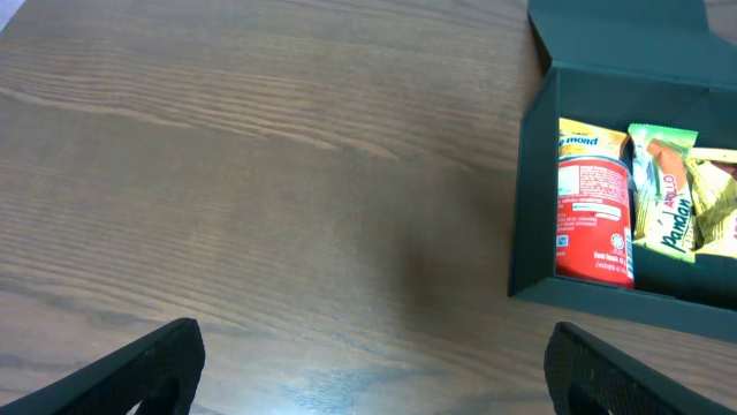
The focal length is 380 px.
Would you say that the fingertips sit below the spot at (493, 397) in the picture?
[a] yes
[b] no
b

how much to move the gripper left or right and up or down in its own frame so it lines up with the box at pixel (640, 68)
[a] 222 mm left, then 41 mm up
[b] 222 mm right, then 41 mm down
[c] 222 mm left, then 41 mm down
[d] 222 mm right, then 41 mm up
d

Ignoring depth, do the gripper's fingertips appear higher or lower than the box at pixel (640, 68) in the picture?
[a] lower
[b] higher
a

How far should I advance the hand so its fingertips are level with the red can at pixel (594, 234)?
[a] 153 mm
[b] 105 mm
a

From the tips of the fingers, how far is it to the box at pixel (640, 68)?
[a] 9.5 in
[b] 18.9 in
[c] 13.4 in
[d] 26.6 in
c

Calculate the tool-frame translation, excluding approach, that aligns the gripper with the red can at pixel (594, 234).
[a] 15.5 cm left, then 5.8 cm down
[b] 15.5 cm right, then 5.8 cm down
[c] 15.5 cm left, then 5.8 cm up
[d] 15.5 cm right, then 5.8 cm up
b

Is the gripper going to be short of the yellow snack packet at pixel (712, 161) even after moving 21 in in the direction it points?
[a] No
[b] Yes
a

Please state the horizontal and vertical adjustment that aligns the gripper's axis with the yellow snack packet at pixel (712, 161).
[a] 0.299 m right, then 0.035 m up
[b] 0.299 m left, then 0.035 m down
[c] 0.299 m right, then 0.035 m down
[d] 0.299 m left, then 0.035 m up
c

